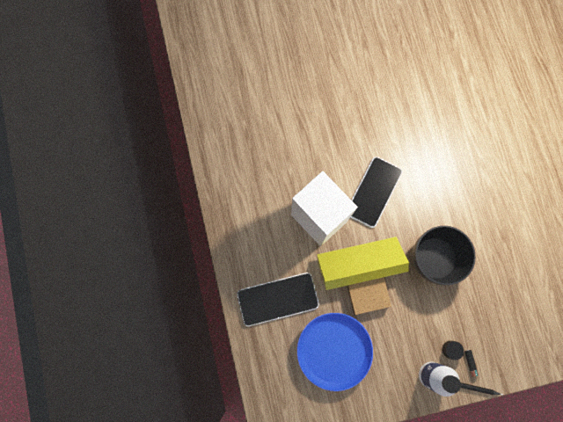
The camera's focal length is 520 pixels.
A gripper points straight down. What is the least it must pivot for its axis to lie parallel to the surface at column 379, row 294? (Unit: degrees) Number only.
90
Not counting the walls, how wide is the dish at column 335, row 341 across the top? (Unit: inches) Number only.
5.7
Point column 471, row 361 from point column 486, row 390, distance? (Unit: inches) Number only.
2.4
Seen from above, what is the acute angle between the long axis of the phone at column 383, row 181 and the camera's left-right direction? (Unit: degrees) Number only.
62
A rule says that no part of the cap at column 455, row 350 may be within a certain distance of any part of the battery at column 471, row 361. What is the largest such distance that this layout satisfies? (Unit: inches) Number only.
0.3
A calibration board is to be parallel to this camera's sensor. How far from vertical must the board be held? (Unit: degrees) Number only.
79
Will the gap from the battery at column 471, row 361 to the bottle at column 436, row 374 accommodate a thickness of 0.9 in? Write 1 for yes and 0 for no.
1
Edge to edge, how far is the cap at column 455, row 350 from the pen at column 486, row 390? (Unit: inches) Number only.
1.7
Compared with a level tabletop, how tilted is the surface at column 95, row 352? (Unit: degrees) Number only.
90
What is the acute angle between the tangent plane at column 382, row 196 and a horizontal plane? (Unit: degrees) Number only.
0
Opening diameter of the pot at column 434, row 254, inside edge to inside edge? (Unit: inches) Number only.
4.3
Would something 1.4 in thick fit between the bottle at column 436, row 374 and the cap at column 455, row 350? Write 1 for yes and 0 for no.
0
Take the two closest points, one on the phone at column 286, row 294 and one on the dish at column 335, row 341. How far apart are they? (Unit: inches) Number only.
0.8
